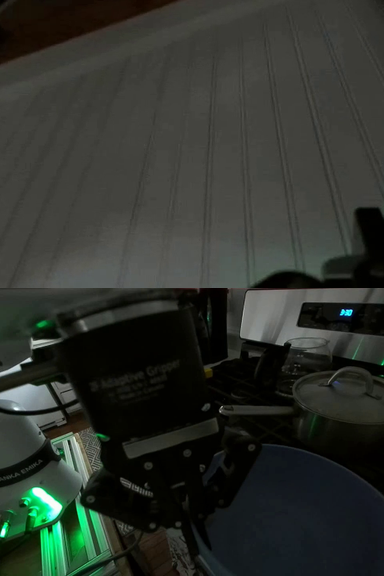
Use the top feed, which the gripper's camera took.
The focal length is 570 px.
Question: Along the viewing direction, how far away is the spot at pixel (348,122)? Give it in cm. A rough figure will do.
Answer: Depth: 63 centimeters.

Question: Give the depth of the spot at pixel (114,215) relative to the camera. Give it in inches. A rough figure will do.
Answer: About 27 inches.

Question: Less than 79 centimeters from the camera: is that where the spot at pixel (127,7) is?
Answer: No.

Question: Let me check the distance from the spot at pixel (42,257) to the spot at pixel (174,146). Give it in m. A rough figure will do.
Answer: It comes to 0.21 meters.

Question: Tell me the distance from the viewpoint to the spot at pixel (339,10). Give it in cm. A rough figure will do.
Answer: The camera is 90 centimeters from the spot at pixel (339,10).

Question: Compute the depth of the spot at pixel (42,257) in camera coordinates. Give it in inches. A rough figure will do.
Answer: Roughly 26 inches from the viewpoint.

